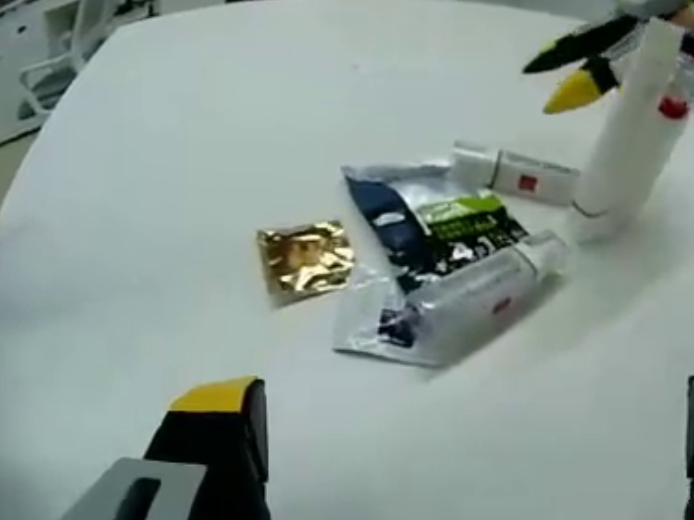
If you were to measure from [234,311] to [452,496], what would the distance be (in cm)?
16.1

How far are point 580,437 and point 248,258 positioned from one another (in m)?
0.235

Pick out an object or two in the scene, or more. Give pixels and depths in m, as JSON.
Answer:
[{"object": "white tube", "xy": [632, 139], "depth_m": 0.204}, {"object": "table", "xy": [206, 130], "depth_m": 0.383}, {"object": "sachets", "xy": [432, 226], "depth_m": 0.284}]

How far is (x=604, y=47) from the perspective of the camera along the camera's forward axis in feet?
0.892

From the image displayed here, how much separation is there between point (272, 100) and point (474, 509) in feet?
1.418

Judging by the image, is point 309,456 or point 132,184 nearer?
point 309,456

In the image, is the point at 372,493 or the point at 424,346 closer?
the point at 372,493

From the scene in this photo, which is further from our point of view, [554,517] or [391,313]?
[391,313]

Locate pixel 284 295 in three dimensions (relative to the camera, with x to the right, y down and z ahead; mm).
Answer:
(-41, 22, 247)

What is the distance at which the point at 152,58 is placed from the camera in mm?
552

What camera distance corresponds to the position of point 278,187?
31.9cm

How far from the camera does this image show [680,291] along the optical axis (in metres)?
0.234

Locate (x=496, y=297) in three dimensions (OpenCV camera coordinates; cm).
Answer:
(8.5, 2.2, 21.2)

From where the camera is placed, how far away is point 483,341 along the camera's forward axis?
0.222 meters

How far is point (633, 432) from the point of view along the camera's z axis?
0.168 metres

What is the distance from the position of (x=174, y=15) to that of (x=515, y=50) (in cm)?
81.4

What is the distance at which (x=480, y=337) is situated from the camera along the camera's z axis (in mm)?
224

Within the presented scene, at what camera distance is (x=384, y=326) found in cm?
22.9
